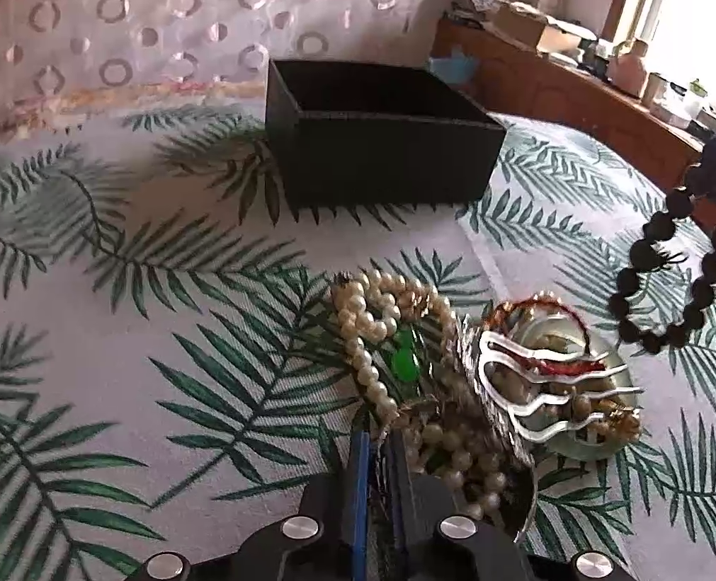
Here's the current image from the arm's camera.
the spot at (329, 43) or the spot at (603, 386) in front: The spot at (603, 386)
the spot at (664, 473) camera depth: 15 cm
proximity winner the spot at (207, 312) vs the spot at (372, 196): The spot at (207, 312)
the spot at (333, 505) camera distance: 8 cm
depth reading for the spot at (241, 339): 17 cm
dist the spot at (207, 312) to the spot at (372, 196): 12 cm
